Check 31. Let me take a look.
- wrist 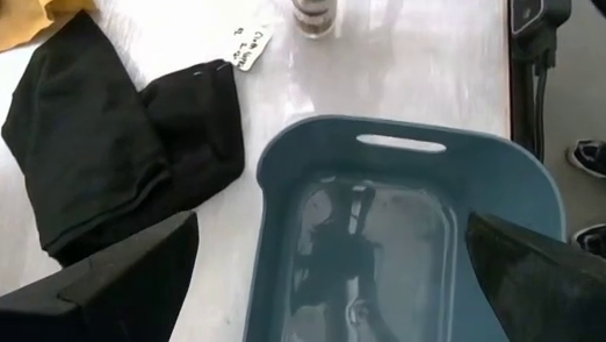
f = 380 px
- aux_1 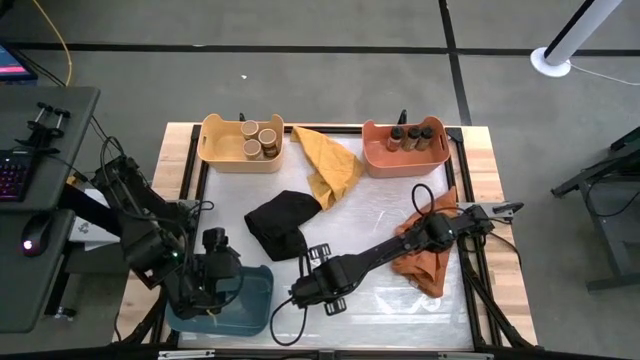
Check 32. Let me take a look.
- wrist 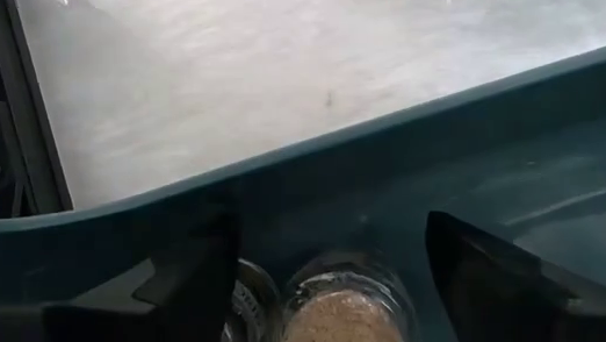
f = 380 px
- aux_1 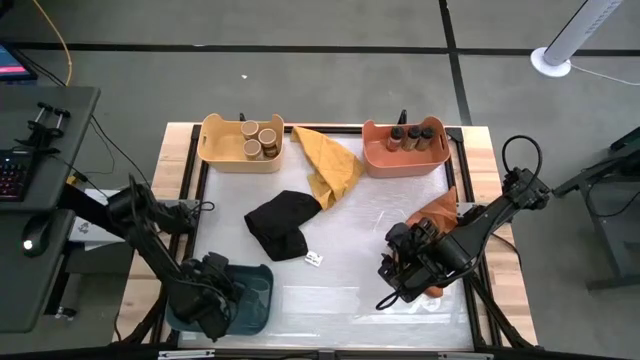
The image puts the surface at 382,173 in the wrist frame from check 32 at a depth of 14.9 centimeters.
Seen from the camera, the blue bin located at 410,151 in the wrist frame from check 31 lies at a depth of 28.9 centimeters.
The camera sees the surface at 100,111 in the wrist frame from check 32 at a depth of 18.0 centimeters.
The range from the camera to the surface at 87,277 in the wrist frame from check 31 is 6.6 centimeters.
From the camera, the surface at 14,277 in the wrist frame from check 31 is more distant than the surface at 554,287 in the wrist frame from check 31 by 27.3 centimeters.
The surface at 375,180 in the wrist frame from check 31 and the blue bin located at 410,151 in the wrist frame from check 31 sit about 6.0 centimeters from each other.
